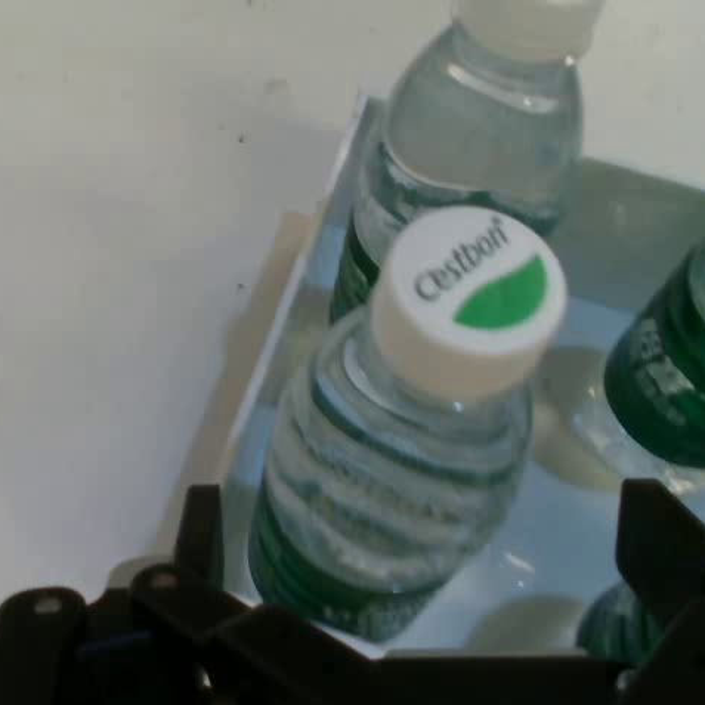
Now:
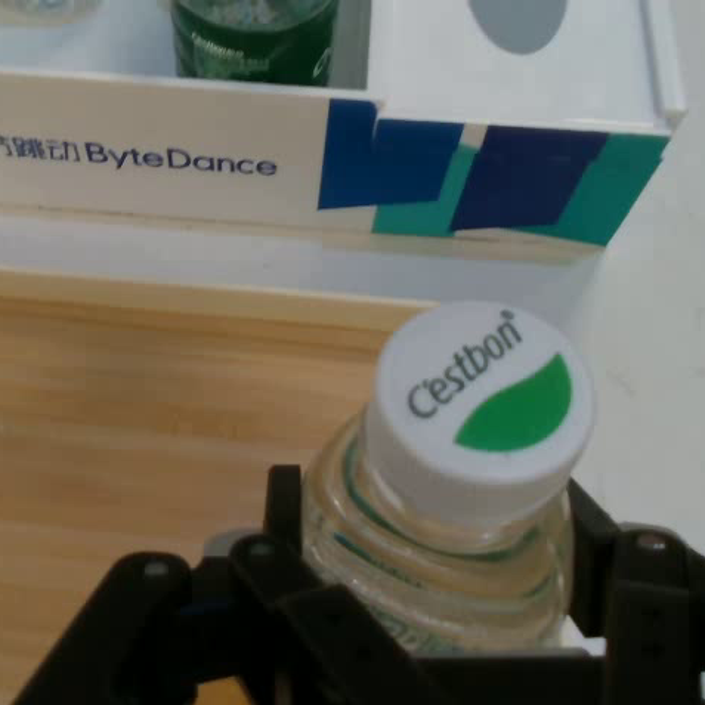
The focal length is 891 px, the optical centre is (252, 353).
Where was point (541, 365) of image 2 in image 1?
moved
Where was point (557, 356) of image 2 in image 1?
moved
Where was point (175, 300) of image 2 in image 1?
out of view
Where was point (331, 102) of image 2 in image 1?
out of view
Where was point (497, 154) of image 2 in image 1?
out of view
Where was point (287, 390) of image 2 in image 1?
out of view
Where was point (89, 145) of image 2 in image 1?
out of view
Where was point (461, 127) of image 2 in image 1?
out of view
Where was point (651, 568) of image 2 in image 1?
on the gripper
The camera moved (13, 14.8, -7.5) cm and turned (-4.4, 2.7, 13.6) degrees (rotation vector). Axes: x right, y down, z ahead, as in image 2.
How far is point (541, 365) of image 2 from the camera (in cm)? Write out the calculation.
Same point in image 1: it moved, so can't triangulate
Depth by eye ≈ 14.4 cm
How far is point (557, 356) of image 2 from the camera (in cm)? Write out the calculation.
Same point in image 1: it moved, so can't triangulate
Depth by eye ≈ 14.5 cm
